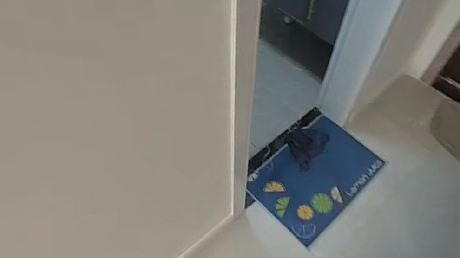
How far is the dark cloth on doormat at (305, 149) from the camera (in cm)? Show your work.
Edge pixels: (328, 135), (299, 168)
Real size: about 21.2 cm
Size in pixels = sqrt((328 - 299)^2 + (168 - 135)^2) = 44 px
Focal length: about 350 px
Depth = focal length * real size / size in pixels = 350 * 21.2 / 44 = 168.6 cm
